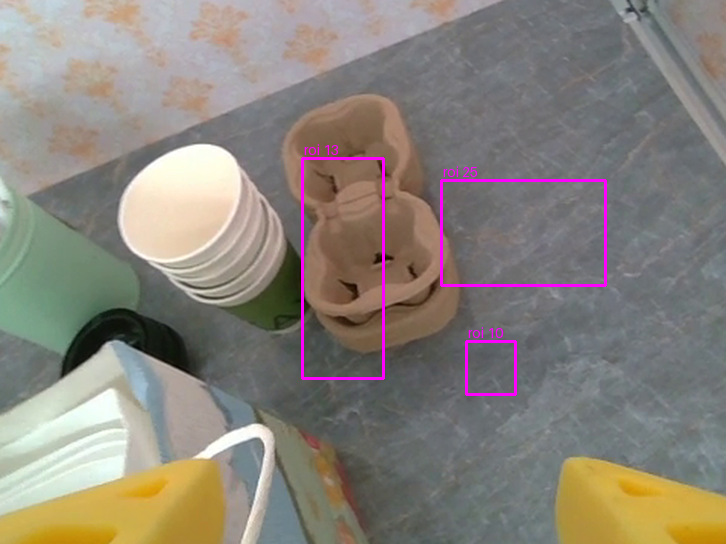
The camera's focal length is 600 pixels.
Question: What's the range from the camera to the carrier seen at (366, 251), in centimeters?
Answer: 45.9 cm.

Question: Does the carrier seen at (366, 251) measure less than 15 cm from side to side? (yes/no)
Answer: Yes.

